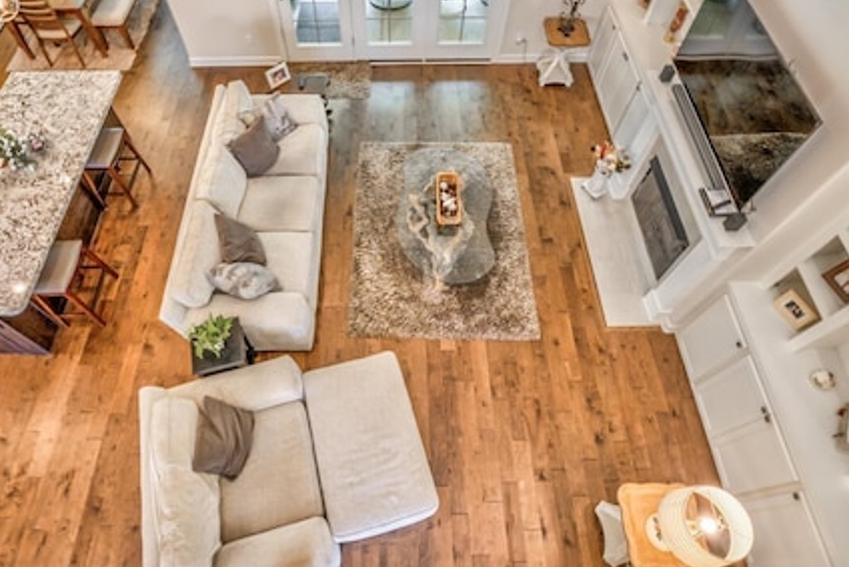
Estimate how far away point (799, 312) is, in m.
2.851
